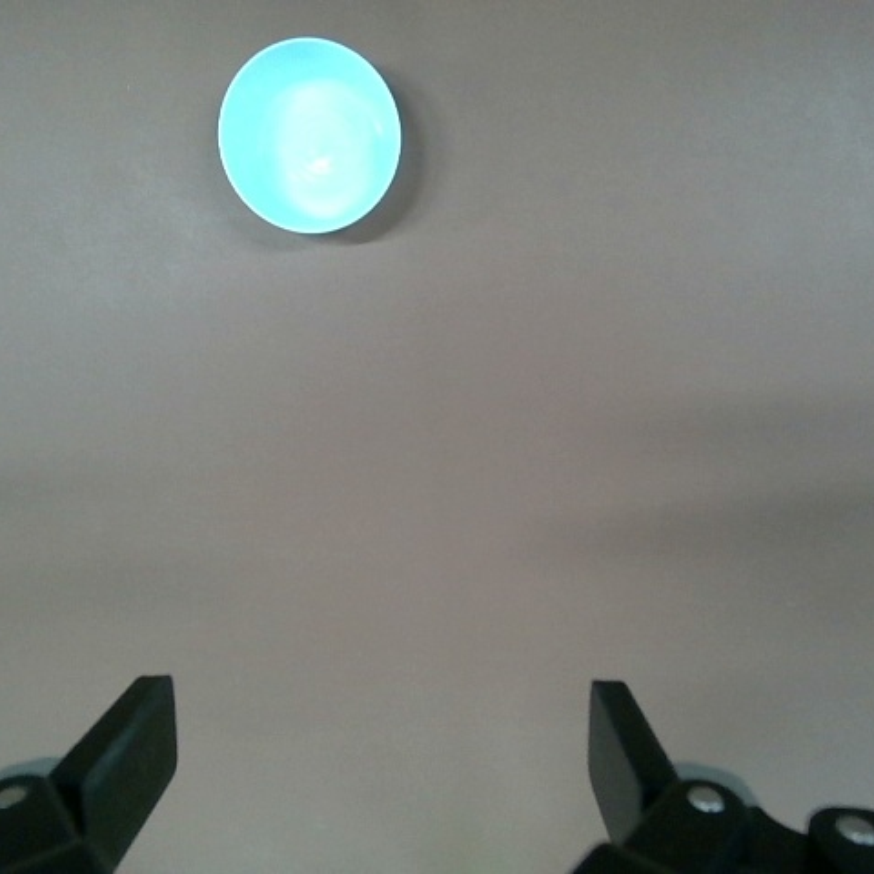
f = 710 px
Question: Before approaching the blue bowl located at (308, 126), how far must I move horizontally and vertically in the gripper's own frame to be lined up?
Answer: left 0.074 m / up 0.237 m

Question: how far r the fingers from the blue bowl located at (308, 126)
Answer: 0.431 m

